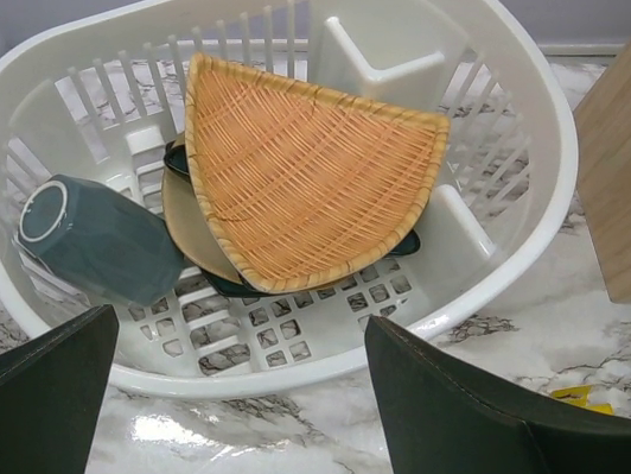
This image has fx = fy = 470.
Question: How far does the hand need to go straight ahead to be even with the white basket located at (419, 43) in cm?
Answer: 33.9 centimetres

